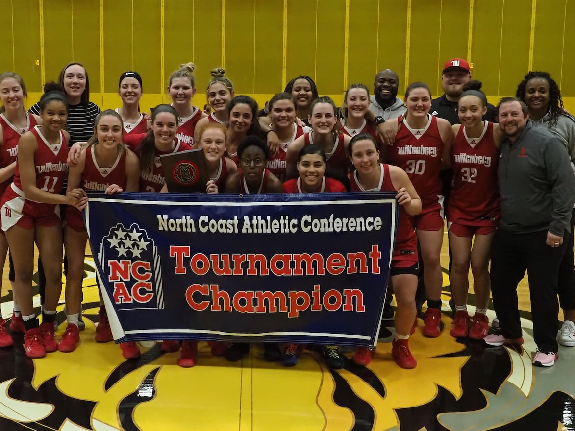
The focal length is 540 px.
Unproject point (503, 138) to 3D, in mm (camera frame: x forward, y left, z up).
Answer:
(3577, -1422, 510)

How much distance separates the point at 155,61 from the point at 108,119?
9.86 m

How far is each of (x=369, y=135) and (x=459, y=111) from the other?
70 cm

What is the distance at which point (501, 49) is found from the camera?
40.8 ft

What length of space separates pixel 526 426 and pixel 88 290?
3.73 metres

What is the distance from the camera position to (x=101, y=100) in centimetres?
1239

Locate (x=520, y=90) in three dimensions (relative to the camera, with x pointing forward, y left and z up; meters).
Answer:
(3.66, -1.57, 0.84)

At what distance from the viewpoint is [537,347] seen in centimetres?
367

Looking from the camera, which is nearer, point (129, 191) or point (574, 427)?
point (574, 427)

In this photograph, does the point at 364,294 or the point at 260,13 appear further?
the point at 260,13

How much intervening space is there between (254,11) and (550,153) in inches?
404

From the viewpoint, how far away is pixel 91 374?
3167mm

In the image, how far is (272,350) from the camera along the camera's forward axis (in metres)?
3.47

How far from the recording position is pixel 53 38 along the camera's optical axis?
12.2m

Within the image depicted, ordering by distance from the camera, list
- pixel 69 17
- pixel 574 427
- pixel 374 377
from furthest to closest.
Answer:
pixel 69 17
pixel 374 377
pixel 574 427

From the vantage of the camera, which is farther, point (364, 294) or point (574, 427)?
point (364, 294)

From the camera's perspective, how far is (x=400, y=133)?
372 cm

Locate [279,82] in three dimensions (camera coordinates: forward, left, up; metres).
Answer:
(12.55, 0.20, 3.13)

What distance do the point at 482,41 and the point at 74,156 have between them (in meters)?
11.5

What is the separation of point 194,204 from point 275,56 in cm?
998

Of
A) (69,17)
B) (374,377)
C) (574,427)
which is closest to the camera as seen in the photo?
(574,427)

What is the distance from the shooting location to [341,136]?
3.59m

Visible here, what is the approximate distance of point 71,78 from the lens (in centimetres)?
368
